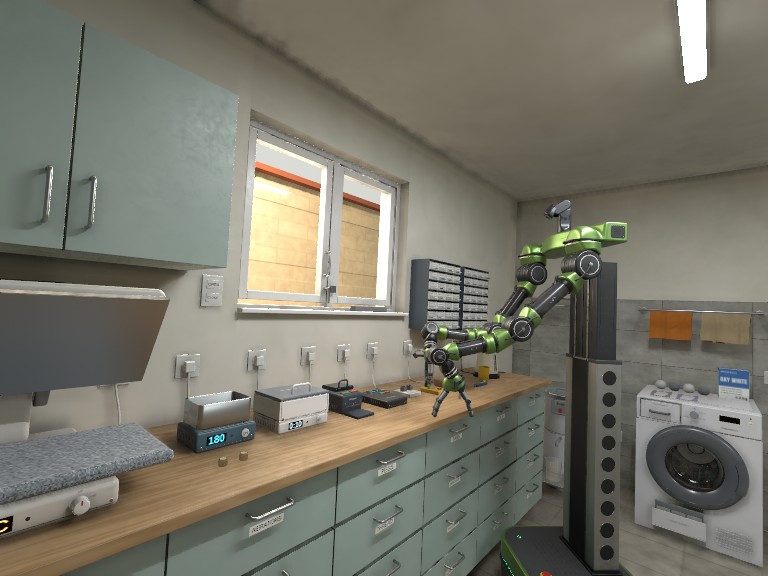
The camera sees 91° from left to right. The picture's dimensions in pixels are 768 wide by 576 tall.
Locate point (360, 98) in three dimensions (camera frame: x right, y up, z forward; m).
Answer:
(-0.125, 1.008, 2.001)

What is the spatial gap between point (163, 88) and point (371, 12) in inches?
32.52

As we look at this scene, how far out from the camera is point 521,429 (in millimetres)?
2308

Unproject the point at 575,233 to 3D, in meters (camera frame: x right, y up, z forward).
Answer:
(0.783, 0.223, 1.539)

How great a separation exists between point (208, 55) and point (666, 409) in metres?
3.137

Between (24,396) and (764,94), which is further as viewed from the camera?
(764,94)

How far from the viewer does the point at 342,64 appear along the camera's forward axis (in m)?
1.724

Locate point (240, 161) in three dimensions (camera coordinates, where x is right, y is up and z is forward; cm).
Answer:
(-58.6, 51.6, 153.5)

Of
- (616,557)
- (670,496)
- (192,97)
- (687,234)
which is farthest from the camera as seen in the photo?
(687,234)

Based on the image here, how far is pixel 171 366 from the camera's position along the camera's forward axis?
4.402 feet

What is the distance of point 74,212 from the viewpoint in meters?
0.900

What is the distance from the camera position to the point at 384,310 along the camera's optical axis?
225.7 cm

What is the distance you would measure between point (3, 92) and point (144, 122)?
268mm

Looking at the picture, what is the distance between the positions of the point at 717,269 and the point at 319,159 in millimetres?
2909

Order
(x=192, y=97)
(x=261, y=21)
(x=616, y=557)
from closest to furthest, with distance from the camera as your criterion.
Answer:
1. (x=192, y=97)
2. (x=261, y=21)
3. (x=616, y=557)

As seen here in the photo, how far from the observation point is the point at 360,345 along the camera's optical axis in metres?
2.067

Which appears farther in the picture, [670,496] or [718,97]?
[670,496]

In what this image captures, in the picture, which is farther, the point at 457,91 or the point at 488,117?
the point at 488,117

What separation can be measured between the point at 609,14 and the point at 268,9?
49.51 inches

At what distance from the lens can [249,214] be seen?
1.644 meters

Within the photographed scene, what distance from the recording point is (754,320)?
2.578m

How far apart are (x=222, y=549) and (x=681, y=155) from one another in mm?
3231

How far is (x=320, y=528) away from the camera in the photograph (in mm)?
1116
